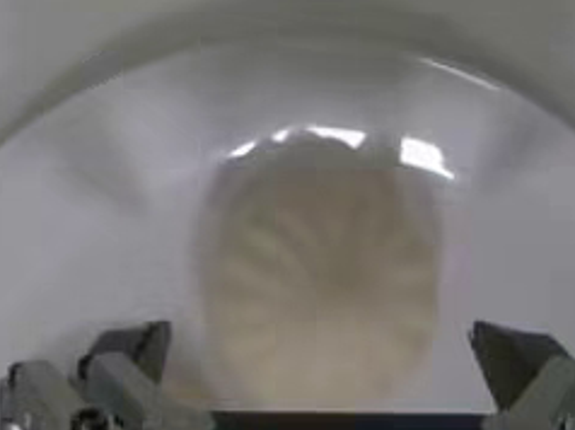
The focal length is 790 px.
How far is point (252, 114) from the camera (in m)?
0.268
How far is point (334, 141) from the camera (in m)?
0.274
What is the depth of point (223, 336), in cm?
27.5
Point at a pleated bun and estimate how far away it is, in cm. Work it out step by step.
Position in the image: (317, 276)
Edges: (204, 275), (438, 275)
Size in pixels = 438 − 204 = 234 px
Actual size ≈ 8.3 cm
Depth = focal length × actual size / size in pixels = 790 × 8.3 / 234 = 28.0 cm
